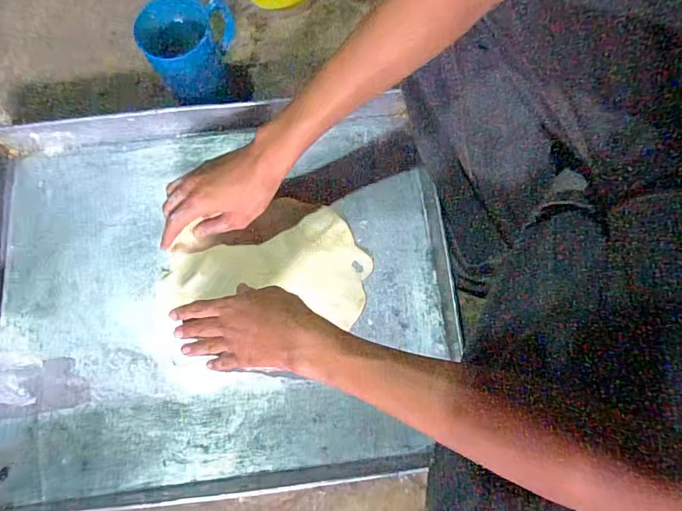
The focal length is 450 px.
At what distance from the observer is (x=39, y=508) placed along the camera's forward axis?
0.433 meters

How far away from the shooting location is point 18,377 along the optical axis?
1.429 ft

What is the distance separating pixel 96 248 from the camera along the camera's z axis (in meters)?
0.522

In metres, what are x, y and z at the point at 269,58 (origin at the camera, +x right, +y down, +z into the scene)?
(-0.095, -0.262, 0.591)

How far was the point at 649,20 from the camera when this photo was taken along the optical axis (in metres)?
0.343

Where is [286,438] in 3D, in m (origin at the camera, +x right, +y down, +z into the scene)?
(-0.058, 0.193, 0.474)

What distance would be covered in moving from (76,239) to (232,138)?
0.723 ft

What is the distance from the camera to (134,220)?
1.735 feet

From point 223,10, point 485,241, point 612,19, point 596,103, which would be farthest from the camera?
point 223,10

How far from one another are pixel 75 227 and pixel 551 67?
53.4 centimetres

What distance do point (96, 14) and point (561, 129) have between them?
2.007ft

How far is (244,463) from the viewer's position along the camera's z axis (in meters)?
0.462

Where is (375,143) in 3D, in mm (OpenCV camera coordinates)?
(42, -140, 559)

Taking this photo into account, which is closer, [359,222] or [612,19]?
[612,19]

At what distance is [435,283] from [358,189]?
0.146 m

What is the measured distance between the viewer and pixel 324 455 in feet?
1.536

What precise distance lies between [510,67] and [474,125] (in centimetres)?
6.3

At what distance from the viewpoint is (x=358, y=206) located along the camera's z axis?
0.544 meters

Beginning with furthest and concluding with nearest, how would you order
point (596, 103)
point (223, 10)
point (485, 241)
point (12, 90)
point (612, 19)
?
point (12, 90), point (223, 10), point (485, 241), point (596, 103), point (612, 19)

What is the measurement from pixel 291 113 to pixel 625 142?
0.295 m

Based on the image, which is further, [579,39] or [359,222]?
[359,222]

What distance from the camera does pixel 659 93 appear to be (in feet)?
1.200

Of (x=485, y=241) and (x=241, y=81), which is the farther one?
(x=241, y=81)
